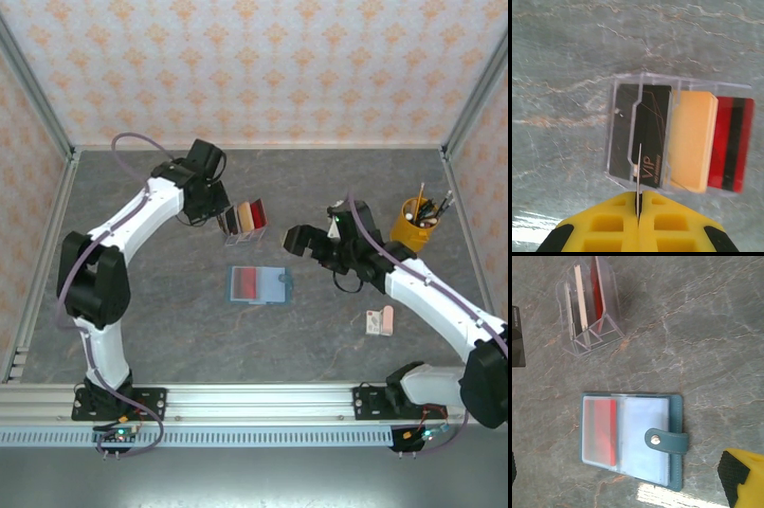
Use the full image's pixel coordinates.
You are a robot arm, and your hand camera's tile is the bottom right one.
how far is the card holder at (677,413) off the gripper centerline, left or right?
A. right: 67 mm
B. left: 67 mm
A
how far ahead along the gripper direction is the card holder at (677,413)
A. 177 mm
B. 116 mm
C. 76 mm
B
